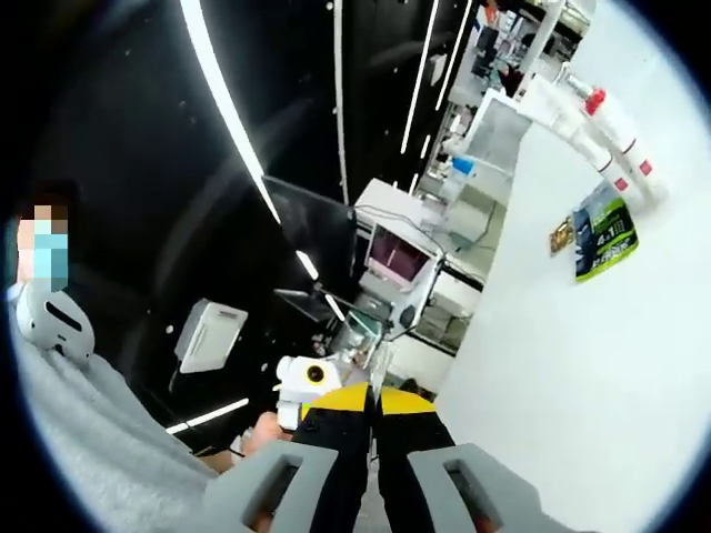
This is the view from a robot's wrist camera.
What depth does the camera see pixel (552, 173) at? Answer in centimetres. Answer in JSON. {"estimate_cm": 39.0}
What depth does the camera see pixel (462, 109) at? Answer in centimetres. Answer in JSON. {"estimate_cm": 457.9}
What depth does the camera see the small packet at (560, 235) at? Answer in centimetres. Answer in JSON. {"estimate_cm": 29.9}
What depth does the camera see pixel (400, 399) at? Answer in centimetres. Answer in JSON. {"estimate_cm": 9.0}
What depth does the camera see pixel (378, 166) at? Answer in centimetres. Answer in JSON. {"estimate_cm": 463.3}
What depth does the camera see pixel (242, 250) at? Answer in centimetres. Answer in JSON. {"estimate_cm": 247.5}
